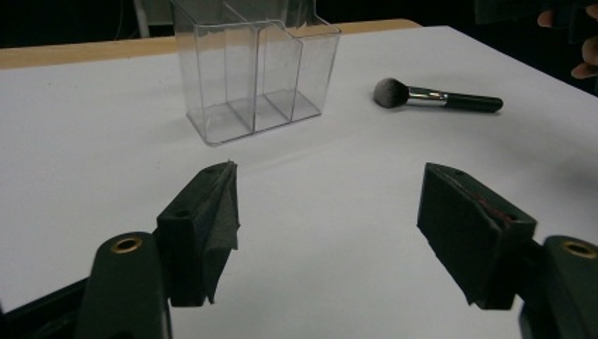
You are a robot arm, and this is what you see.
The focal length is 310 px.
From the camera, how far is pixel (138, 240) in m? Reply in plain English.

The distance from the camera to pixel (138, 240) comes out to 0.067 metres.

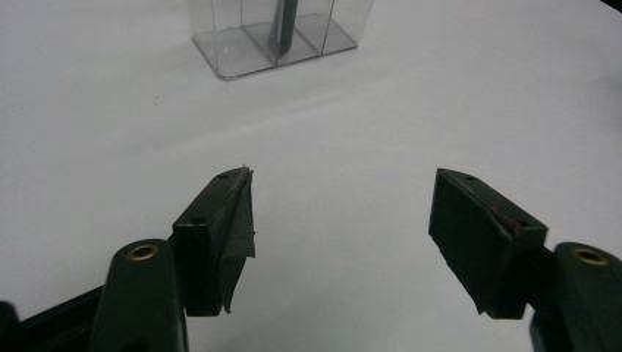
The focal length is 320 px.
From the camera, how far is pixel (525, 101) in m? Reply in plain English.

The distance from the camera to pixel (525, 101) comes out to 0.275 metres.

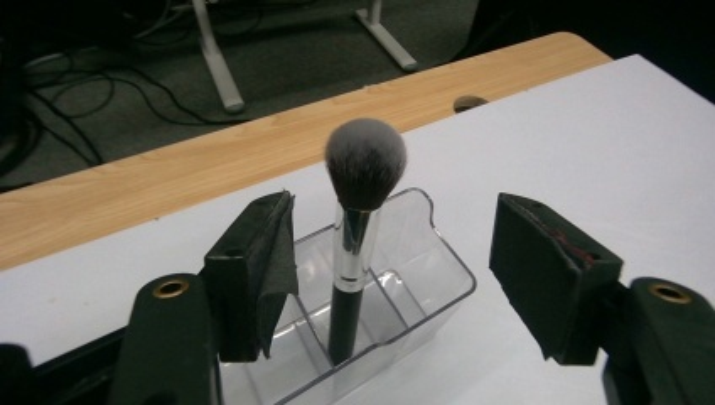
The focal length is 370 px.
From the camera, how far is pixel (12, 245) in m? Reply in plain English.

The distance from the camera to pixel (12, 245) comes out to 0.295 metres.

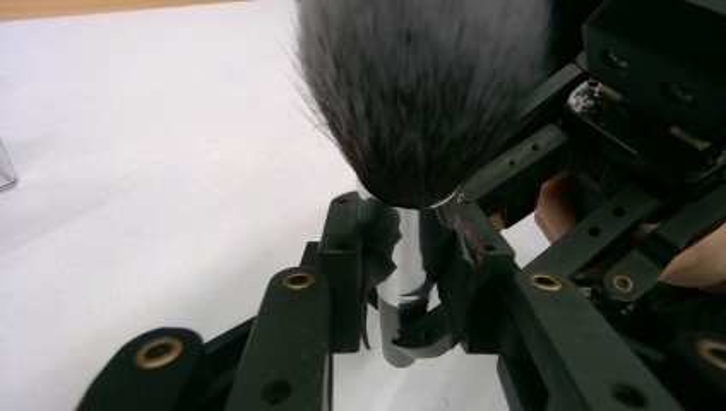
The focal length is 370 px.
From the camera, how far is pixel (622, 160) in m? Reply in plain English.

The distance from the camera to pixel (622, 160) comes out to 0.120 metres.

